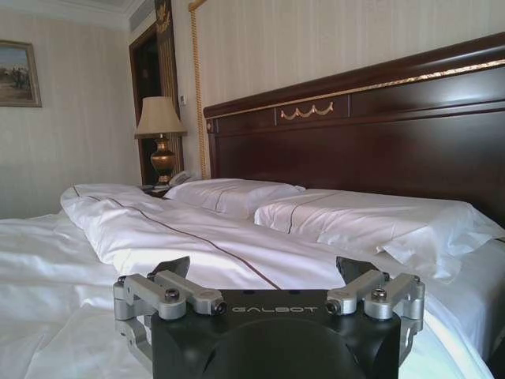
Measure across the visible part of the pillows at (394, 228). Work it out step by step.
Actual size: about 66.8 cm
Endpoints: (271, 202), (479, 247)
Size in pixels = sqrt((479 - 271)^2 + (247 - 202)^2) = 213 px
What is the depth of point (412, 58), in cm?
112.0
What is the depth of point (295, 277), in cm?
49.7
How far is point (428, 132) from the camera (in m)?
1.13
